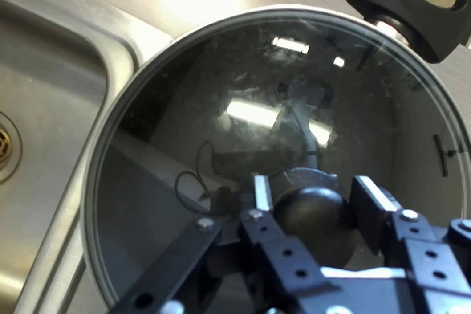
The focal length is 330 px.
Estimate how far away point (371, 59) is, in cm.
21.7
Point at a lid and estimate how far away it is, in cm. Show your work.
Position in the image: (283, 90)
Edge pixels: (88, 180), (448, 95)
Apparent size = √((448 - 88)² + (180 - 95)²) = 370 px
Physical size ≈ 23.9 cm
Depth = focal length · physical size / apparent size = 330 · 23.9 / 370 = 21.3 cm
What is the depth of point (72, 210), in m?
0.295
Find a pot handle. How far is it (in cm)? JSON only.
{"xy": [434, 27], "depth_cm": 20.5}
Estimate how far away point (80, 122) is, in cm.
44.1
